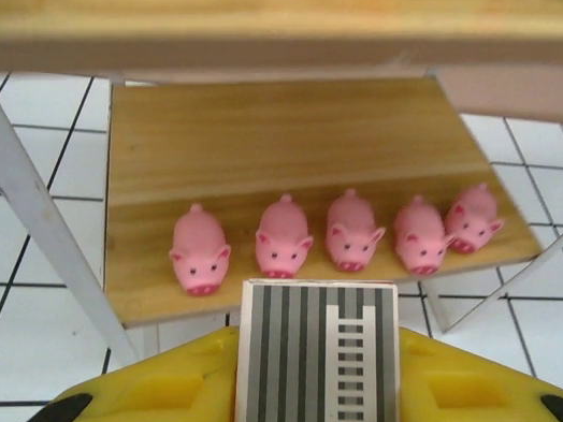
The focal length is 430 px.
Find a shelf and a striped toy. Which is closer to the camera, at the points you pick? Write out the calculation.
Shelf: pixel (287, 141), depth: about 32.6 cm
Striped toy: pixel (318, 316), depth: about 7.0 cm
Comparison: 7.0 < 32.6
Answer: striped toy
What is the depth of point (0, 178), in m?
0.119
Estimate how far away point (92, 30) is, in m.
0.098
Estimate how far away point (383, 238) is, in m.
0.284
